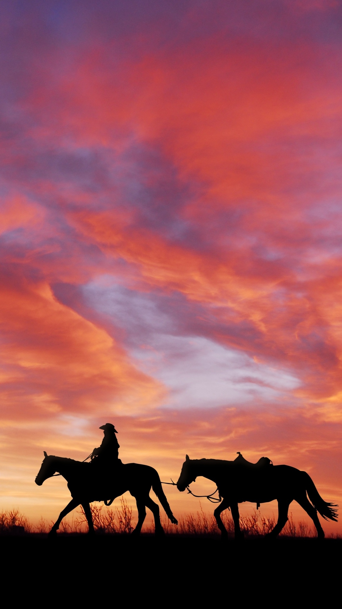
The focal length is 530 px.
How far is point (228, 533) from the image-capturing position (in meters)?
19.1

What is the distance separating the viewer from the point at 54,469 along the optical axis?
1487cm

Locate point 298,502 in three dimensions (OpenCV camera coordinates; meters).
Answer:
(3.51, 5.42, 14.62)

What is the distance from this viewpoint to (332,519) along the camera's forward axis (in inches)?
580

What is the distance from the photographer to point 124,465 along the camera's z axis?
14812 mm

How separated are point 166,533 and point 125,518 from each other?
1715mm

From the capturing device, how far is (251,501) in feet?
48.4

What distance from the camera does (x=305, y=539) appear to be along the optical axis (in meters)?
17.7

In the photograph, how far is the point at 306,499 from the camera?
14680 mm

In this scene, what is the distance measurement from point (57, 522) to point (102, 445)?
8.27 ft

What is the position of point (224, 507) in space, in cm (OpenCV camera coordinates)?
(140, 536, 1405)

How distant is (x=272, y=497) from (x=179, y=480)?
2598mm

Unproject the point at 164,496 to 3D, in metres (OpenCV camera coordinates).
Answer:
(-0.19, 5.31, 14.76)

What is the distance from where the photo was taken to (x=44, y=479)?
1485 centimetres

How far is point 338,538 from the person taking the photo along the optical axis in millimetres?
18109
